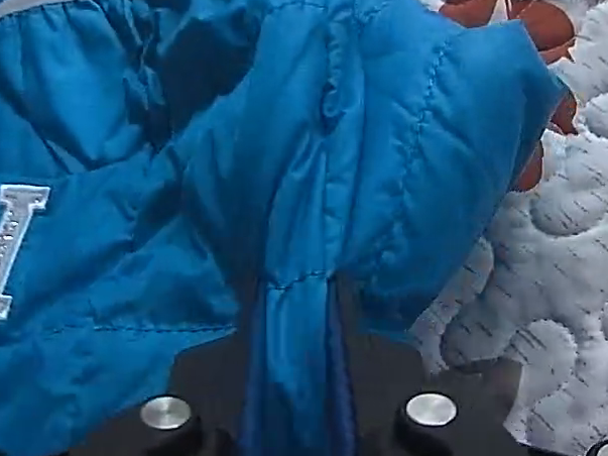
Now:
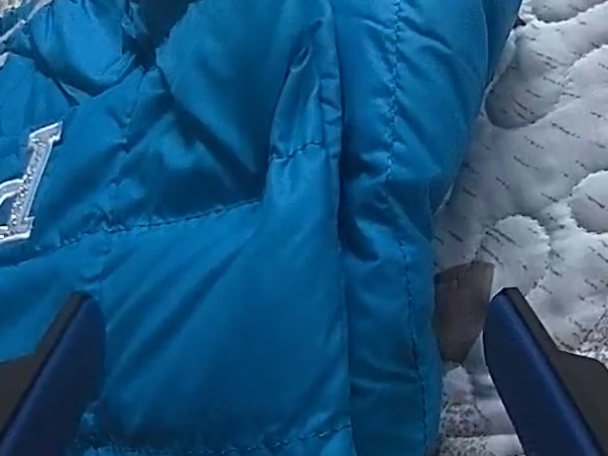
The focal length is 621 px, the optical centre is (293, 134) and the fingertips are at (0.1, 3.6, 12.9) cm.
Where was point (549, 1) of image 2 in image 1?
[603, 116]
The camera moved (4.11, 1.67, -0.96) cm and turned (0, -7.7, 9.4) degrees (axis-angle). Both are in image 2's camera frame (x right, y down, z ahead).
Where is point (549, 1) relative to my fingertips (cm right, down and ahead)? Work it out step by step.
In image 1: (603, 116)
Lens distortion: too large to triangulate
Depth ≈ 17.3 cm
Right of the camera ≈ 7.7 cm
Down from the camera ≈ -4.0 cm
From the fingertips = (right, down, depth) - fingertips = (7.7, -4.0, 17.3) - (0.1, 3.6, 12.9) = (7.6, -7.6, 4.4) cm
Is that point where the fingertips would close? no
